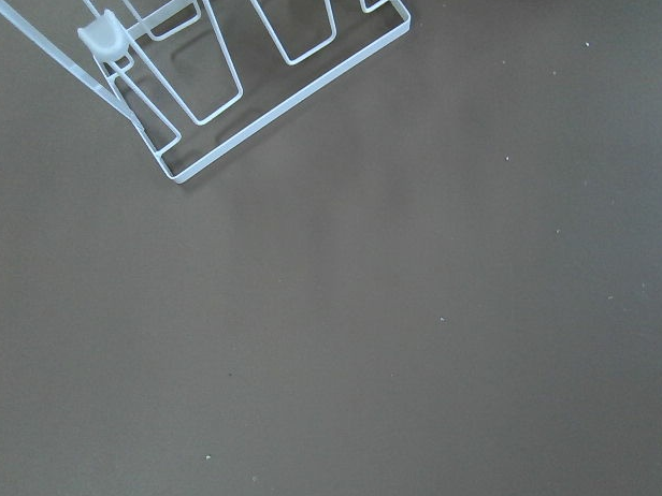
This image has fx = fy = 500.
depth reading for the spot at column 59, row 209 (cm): 41.4
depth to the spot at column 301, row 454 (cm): 37.2
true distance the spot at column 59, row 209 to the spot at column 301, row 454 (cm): 27.8
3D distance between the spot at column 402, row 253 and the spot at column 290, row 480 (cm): 18.9
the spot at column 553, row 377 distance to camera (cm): 36.2
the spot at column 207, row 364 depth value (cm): 38.7
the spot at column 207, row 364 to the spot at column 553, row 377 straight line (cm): 25.8
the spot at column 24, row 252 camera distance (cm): 41.3
